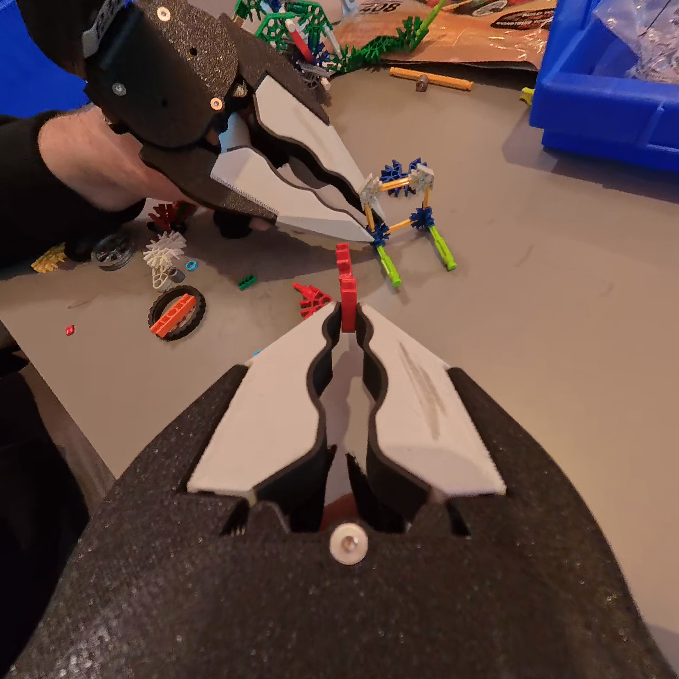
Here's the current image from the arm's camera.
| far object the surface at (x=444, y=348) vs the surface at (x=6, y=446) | The surface at (x=6, y=446). |
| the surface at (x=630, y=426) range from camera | 14.8 cm. |
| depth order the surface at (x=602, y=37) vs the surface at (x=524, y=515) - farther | The surface at (x=602, y=37). |
